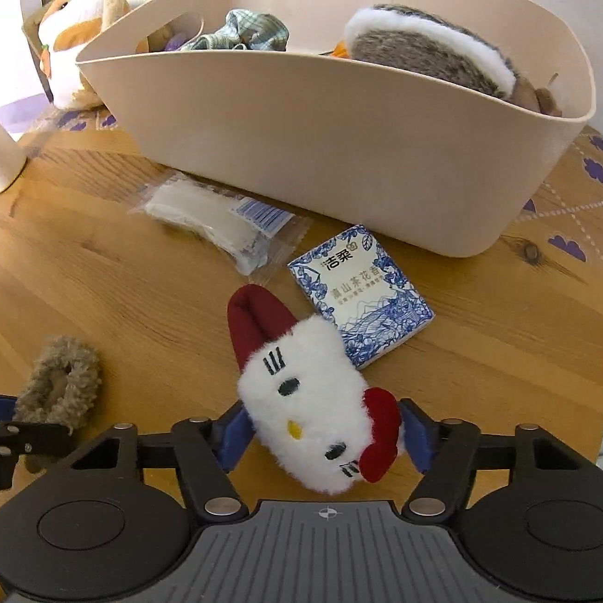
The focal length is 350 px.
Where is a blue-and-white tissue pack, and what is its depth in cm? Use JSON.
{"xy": [362, 291], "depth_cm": 16.7}
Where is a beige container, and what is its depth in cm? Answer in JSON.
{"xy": [329, 153], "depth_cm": 13.6}
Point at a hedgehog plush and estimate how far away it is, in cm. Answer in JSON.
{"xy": [431, 55], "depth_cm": 11.1}
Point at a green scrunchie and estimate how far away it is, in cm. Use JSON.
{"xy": [246, 33], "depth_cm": 17.4}
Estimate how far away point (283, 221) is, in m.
0.195
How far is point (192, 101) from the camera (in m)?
0.130
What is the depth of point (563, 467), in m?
0.066
